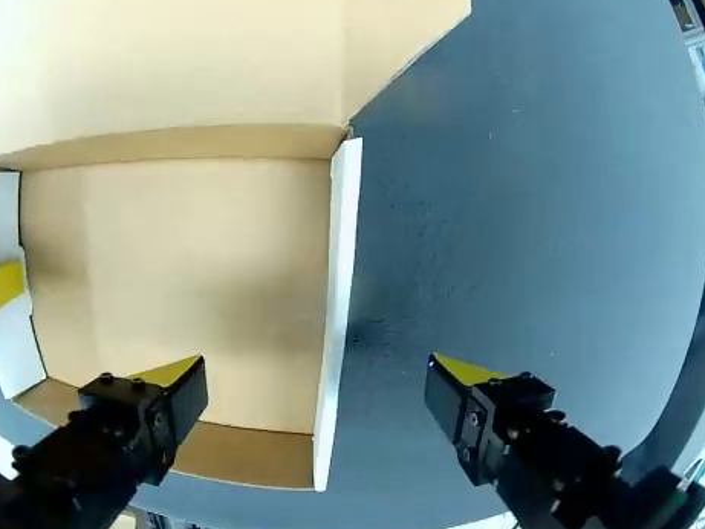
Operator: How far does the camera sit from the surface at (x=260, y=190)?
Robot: 5 in.
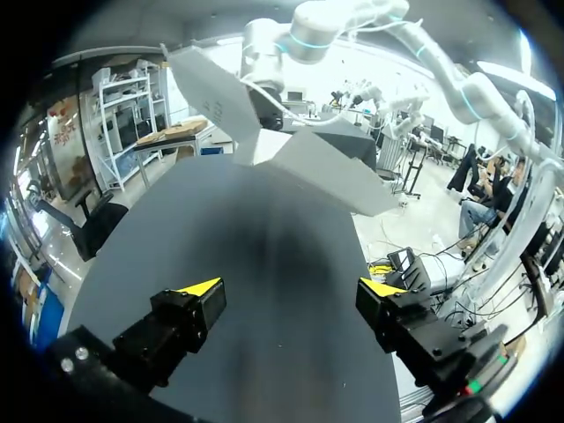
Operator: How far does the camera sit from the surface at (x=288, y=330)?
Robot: 10 in.
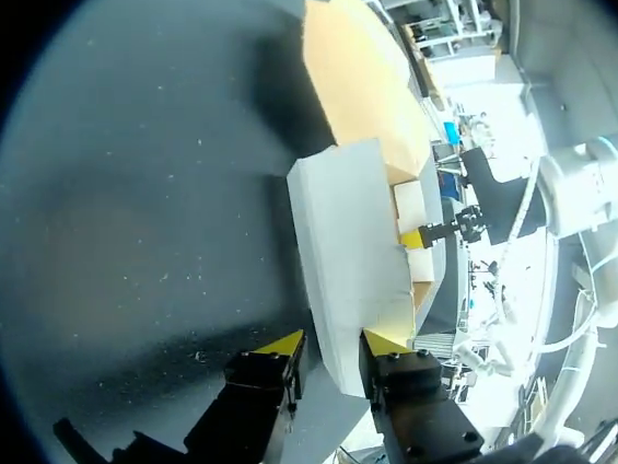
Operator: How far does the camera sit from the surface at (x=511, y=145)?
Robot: 111 in.
